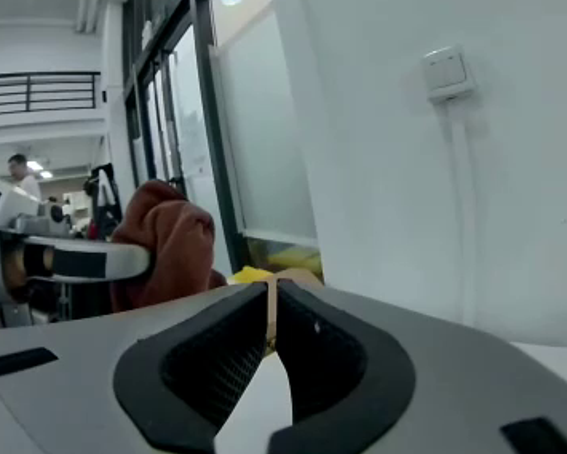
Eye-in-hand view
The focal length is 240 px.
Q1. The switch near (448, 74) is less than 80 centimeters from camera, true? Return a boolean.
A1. true

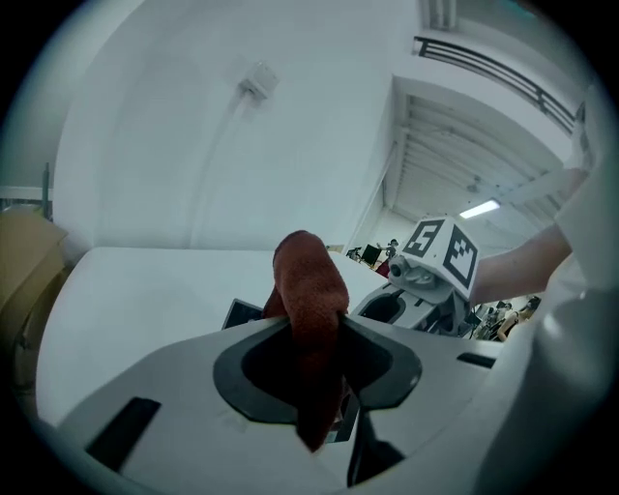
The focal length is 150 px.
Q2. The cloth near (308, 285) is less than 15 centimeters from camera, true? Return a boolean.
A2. true

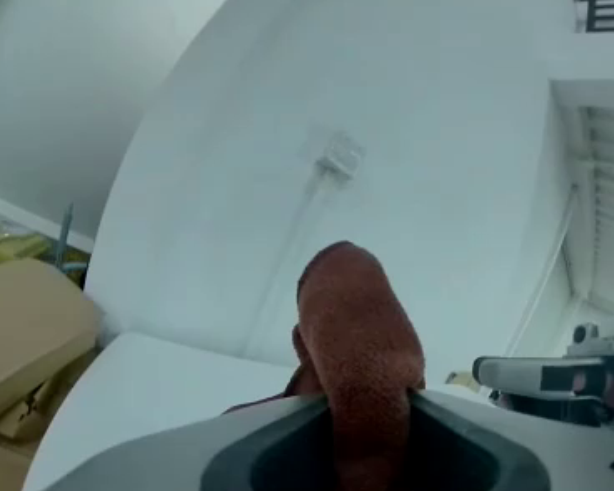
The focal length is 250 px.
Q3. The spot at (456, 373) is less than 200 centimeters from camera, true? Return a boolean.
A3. true

